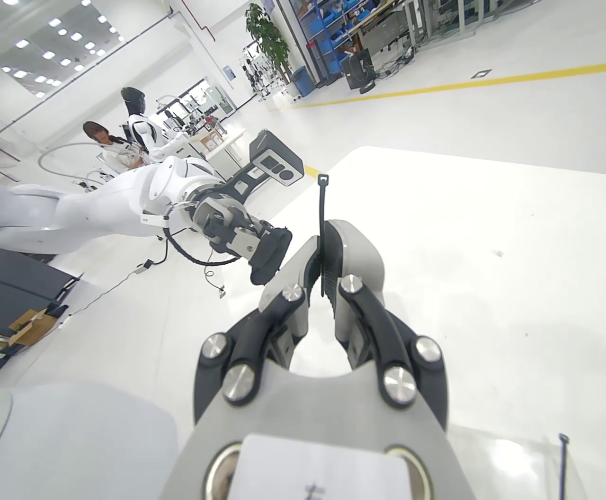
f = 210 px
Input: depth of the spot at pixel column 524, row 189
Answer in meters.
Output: 0.33 m
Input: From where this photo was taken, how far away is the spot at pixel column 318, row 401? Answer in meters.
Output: 0.05 m
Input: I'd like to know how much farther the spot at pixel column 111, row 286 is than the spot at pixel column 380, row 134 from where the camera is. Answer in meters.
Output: 0.83 m
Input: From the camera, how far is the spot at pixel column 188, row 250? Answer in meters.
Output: 2.53 m
